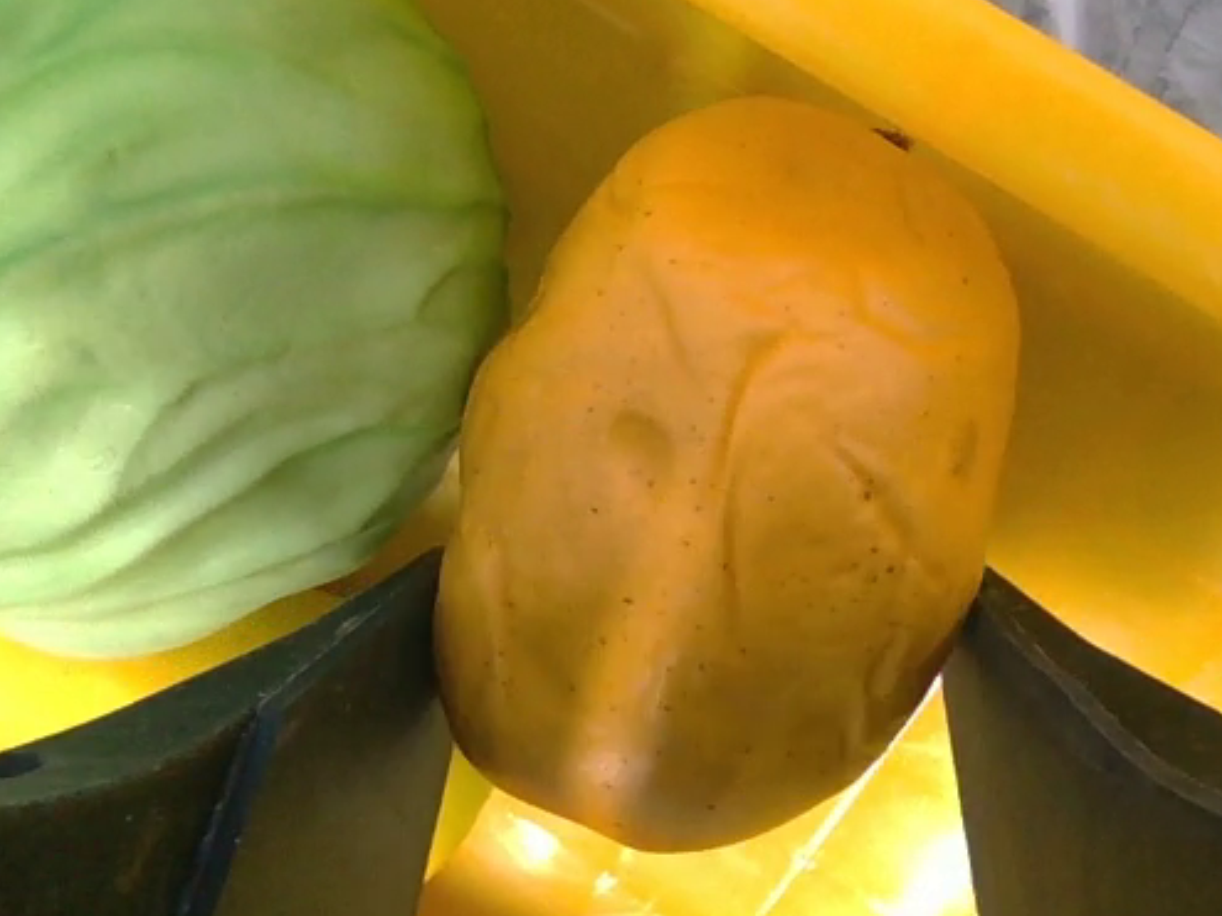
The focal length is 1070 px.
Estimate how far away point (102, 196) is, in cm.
9.3
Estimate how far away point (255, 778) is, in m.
0.076
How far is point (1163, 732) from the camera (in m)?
0.084
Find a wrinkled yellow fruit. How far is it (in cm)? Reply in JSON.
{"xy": [744, 393], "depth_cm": 10.3}
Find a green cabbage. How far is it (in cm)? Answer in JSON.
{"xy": [97, 216], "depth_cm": 9.3}
